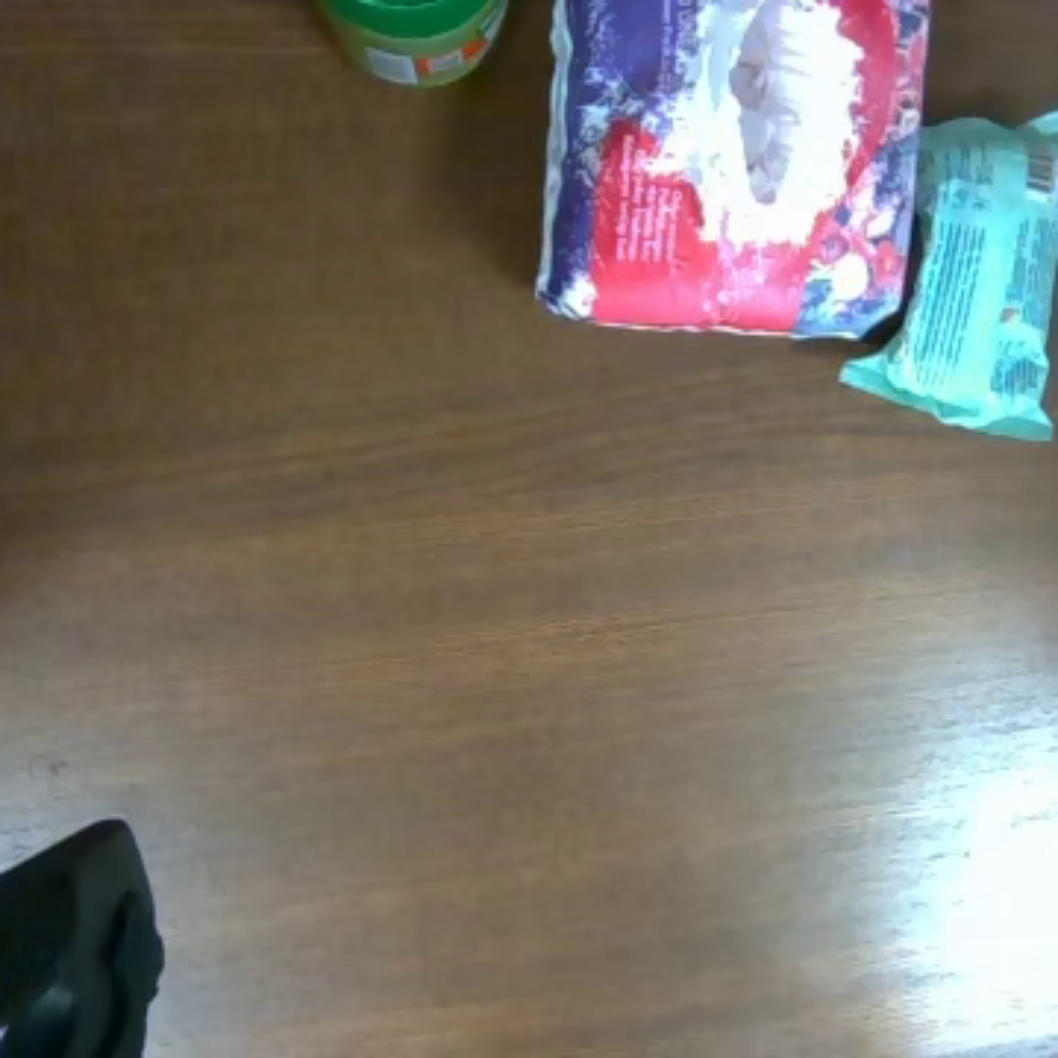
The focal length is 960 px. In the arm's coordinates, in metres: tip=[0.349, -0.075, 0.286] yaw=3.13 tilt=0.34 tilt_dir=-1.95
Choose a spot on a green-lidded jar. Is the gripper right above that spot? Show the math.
Green-lidded jar: pixel (418, 42)
Where the gripper would land: (531, 512)
Gap right in the picture ≈ -0.037 m
Gap up in the picture ≈ 0.156 m
Picture right, in the arm's axes = (cos(yaw), sin(yaw)) = (cos(3.13), sin(3.13)) = (-1.000, 0.012)
Picture up, in the arm's axes = (-sin(yaw), cos(yaw)) = (-0.012, -1.000)
Move = gap right × picture right + gap up × picture up = -0.037 × (-1.000, 0.012) + 0.156 × (-0.012, -1.000) = (0.035, -0.156) m
New position = tip + move = (0.349, -0.075) + (0.035, -0.156) = (0.384, -0.231) m
Length of the move = √(0.035² + (-0.156)²) = 0.160 m
Lined up (within 0.02 m)? 0.160 ≥ 0.02, so no
